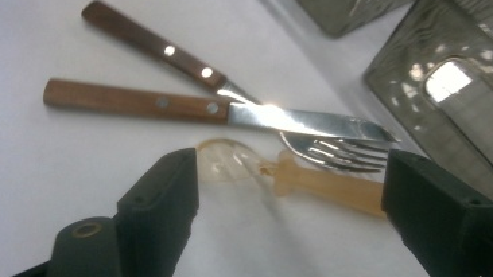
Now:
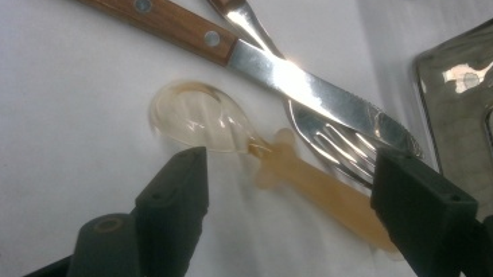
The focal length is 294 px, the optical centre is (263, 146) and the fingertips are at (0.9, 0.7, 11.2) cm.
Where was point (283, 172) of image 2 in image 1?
[292, 180]
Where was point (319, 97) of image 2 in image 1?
[302, 122]
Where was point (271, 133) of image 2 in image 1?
[274, 156]
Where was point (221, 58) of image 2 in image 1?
[222, 118]
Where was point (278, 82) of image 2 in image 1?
[267, 122]
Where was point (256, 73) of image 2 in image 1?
[250, 121]
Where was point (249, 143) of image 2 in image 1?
[260, 167]
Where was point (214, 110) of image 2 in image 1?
[228, 153]
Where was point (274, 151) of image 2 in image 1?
[280, 167]
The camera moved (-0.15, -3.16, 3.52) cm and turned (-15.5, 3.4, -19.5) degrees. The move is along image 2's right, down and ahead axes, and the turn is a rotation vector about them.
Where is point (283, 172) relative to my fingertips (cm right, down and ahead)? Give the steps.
Same point in image 1: (292, 180)
Lens distortion: small
With the camera's turn undone = (292, 180) rotated by (15.5, -3.4, 19.5) degrees = (275, 106)
Disparity in y = 106 − 172 = -66 px
Pixels from centre = 106 − 146 = -40 px
Depth = (focal length × move down − pixels from centre × move ahead) ÷ disparity = (294 × (-3.16) − (-40) × 3.52) ÷ (-66) = (-929.04 − (-140.8)) ÷ (-66) = -788.24 ÷ (-66) = 11.9 cm
Right of the camera = (x − centre x) × depth ÷ focal length = (283 − 263) × 11.9 ÷ 294 = 0.8 cm
Down from the camera = (y − centre y) × depth ÷ focal length = (172 − 146) × 11.9 ÷ 294 = 1.1 cm
From the fingertips = (right, down, depth) − fingertips = (0.8, 1.1, 11.9) − (0.9, 0.7, 11.2) = (-0.1, 0.4, 0.7) cm
Between the fingers? maybe
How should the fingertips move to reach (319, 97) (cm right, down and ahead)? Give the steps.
Same point in image 1: (302, 122)
Lens distortion: small
With the camera's turn undone = (302, 122) rotated by (15.5, -3.4, 19.5) degrees = (306, 53)
Disparity in y = 53 − 97 = -44 px
Pixels from centre = 53 − 146 = -93 px
Depth = (focal length × move down − pixels from centre × move ahead) ÷ disparity = (294 × (-3.16) − (-93) × 3.52) ÷ (-44) = (-929.04 − (-327.36)) ÷ (-44) = -601.68 ÷ (-44) = 13.7 cm
Right of the camera = (x − centre x) × depth ÷ focal length = (319 − 263) × 13.7 ÷ 294 = 2.6 cm
Down from the camera = (y − centre y) × depth ÷ focal length = (97 − 146) × 13.7 ÷ 294 = -2.3 cm
From the fingertips = (right, down, depth) − fingertips = (2.6, -2.3, 13.7) − (0.9, 0.7, 11.2) = (1.7, -3.0, 2.5) cm
Between the fingers? no
